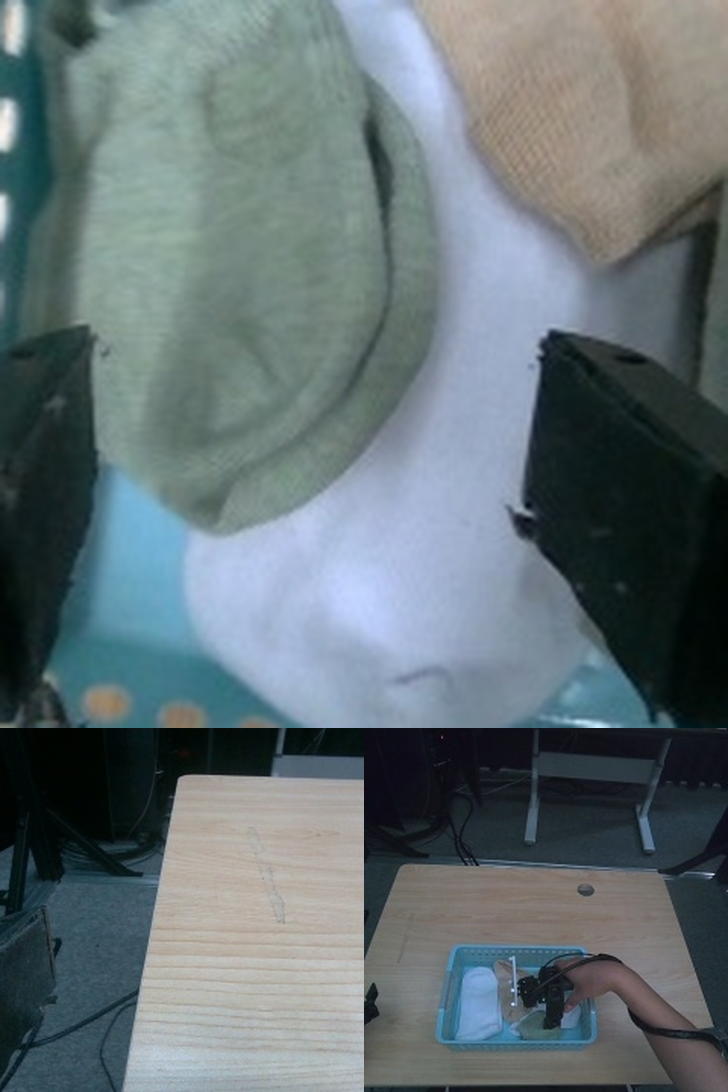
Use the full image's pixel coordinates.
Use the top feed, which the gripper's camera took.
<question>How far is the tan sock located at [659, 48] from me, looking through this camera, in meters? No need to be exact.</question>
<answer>Approx. 0.13 m.</answer>
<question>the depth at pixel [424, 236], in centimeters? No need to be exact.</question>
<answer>Approx. 13 cm.</answer>
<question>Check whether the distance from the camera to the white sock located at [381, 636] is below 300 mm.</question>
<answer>Yes.</answer>
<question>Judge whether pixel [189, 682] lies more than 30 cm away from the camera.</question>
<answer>No.</answer>
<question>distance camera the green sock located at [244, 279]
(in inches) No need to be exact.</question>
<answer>Approx. 5 in.</answer>
